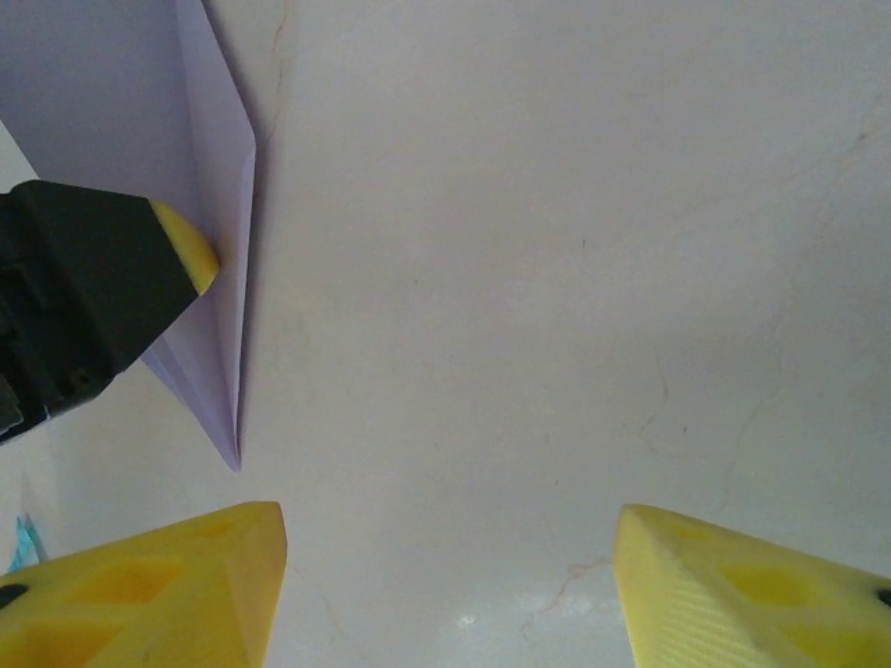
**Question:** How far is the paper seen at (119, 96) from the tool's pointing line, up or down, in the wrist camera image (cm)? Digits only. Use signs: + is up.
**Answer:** 5.8

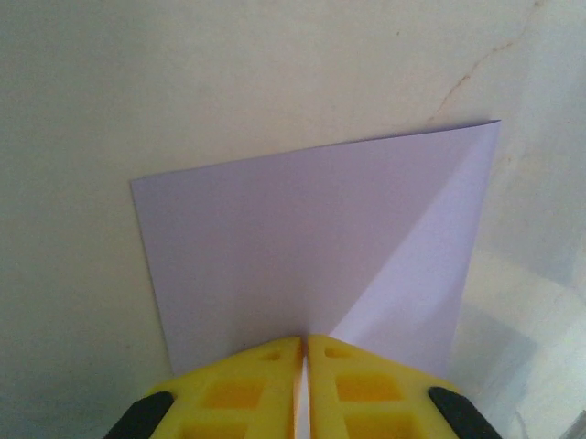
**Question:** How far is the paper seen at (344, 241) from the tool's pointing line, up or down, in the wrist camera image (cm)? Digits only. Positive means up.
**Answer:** 2.9

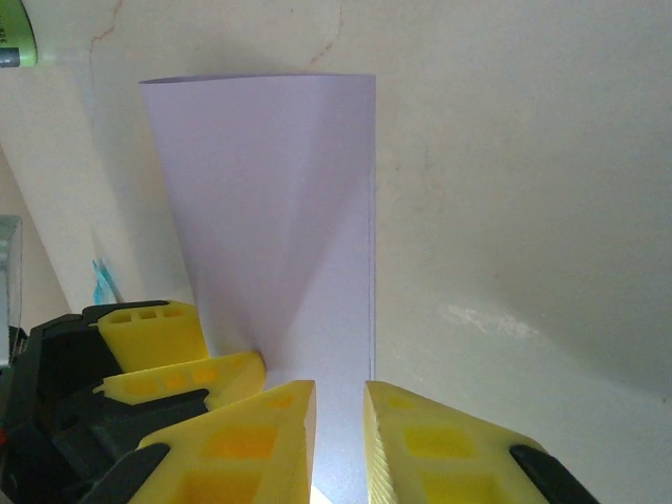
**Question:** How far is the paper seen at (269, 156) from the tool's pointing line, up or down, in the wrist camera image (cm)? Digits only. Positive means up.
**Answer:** 3.8

